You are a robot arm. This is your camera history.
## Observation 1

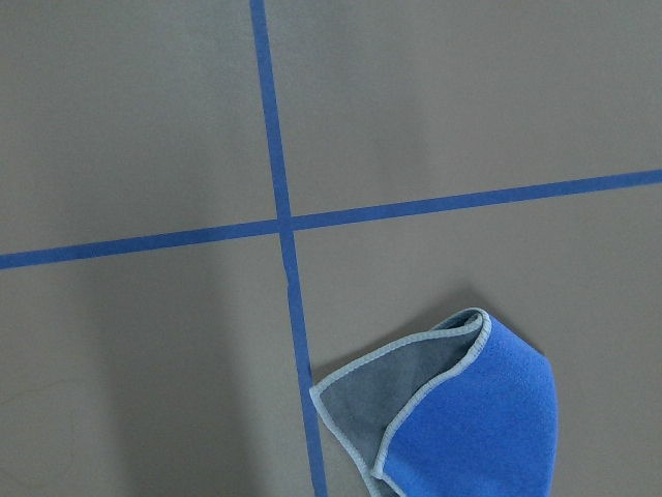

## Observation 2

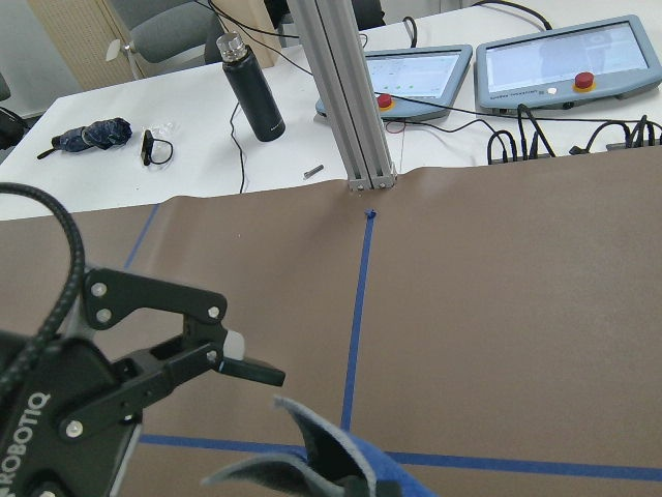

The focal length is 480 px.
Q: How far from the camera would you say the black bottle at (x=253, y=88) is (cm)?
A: About 97.9 centimetres.
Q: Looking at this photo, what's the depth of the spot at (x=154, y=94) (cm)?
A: About 138.3 centimetres.
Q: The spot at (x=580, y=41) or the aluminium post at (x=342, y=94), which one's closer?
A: The aluminium post at (x=342, y=94).
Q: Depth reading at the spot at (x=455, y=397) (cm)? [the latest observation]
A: About 48.3 centimetres.
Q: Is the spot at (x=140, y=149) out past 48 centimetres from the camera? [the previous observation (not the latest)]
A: Nope.
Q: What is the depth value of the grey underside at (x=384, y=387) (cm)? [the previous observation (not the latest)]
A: About 34.7 centimetres.
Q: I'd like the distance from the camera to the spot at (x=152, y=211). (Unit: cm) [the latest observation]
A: About 84.0 centimetres.
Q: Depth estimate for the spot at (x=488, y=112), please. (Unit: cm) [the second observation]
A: About 89.7 centimetres.
